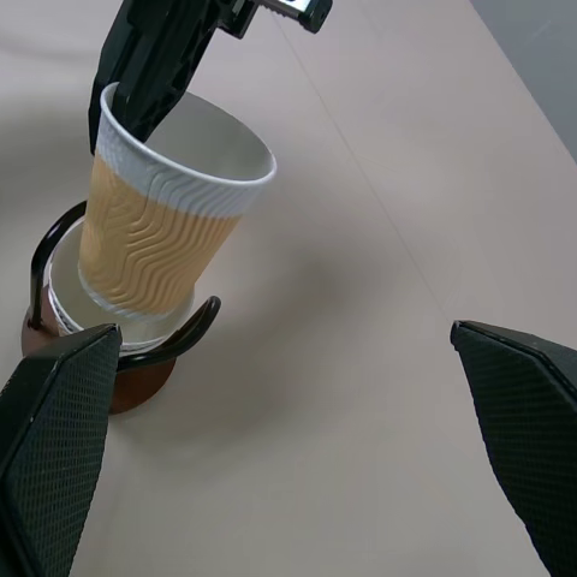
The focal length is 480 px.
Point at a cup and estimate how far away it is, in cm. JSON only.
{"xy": [168, 197], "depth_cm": 17.9}
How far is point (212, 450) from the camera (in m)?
0.335
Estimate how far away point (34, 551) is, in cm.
6.2
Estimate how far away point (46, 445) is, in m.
0.066
